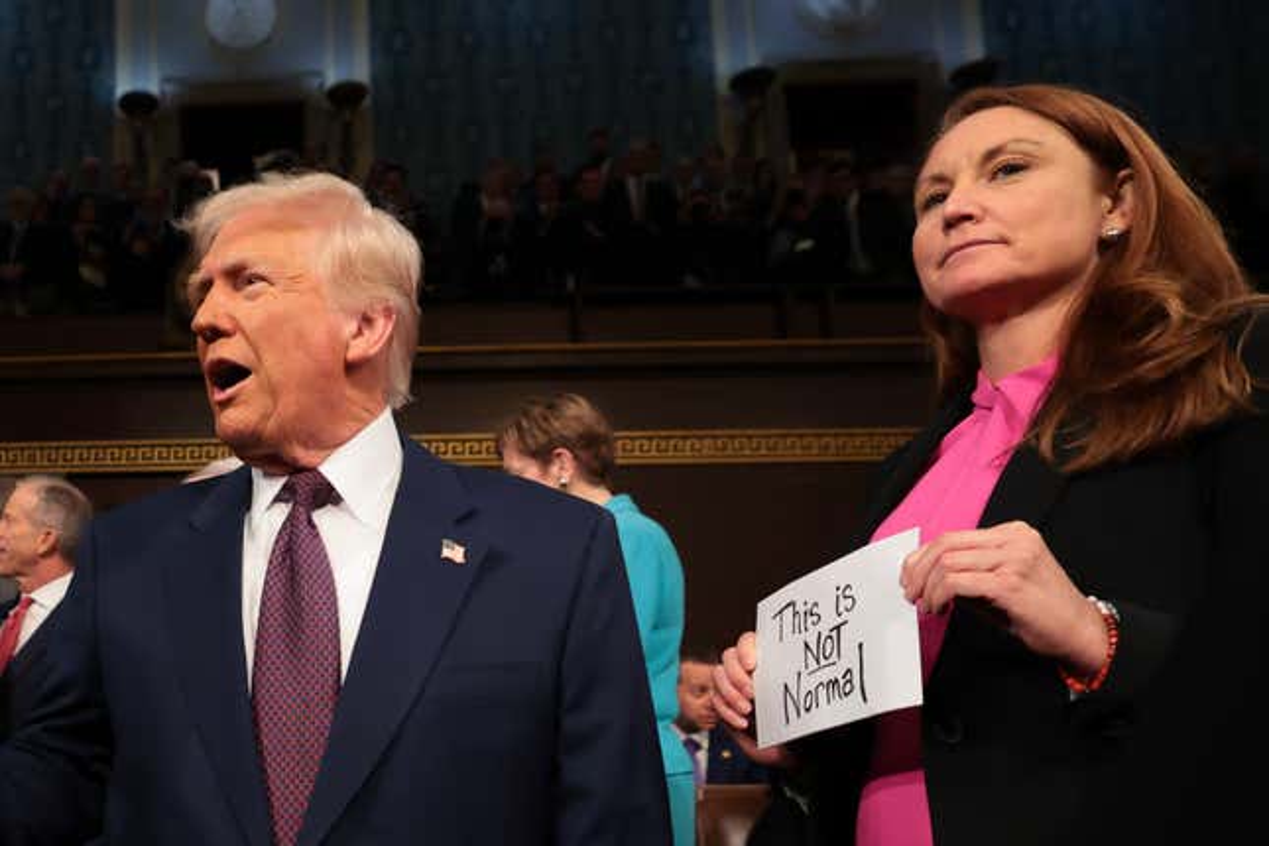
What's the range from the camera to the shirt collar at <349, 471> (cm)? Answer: 196.0
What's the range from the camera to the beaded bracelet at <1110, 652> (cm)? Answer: 158.0
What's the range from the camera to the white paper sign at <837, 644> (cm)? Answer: 170.3
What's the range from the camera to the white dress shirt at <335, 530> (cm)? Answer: 194.1
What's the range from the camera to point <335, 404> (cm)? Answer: 198.2
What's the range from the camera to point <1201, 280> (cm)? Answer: 175.8
